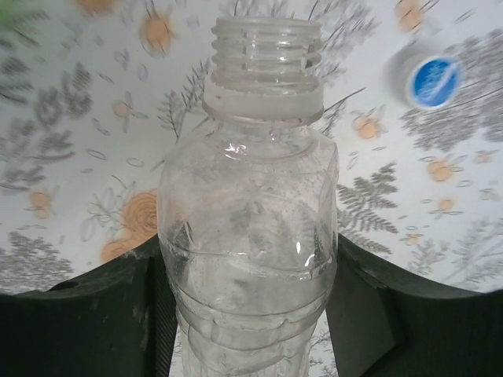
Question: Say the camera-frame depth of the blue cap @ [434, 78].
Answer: I'd estimate 16 cm.

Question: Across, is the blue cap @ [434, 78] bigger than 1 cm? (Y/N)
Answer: Y

